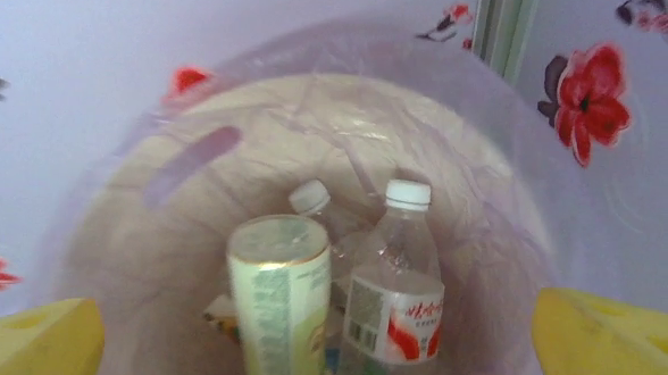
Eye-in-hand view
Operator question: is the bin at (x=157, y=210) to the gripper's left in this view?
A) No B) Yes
B) Yes
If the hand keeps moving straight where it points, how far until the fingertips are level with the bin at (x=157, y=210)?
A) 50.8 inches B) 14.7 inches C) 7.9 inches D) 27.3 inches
C) 7.9 inches
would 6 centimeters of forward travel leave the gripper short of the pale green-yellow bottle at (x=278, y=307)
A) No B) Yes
B) Yes
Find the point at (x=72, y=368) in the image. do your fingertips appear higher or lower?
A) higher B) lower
A) higher
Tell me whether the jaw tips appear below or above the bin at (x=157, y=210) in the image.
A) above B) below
B) below
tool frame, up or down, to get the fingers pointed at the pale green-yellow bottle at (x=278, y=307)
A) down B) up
A) down
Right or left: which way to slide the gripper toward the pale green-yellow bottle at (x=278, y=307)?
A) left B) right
A) left
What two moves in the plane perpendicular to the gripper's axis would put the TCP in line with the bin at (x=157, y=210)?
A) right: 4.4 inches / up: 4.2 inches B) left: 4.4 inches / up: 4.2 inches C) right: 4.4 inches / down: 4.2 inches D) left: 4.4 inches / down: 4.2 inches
D) left: 4.4 inches / down: 4.2 inches
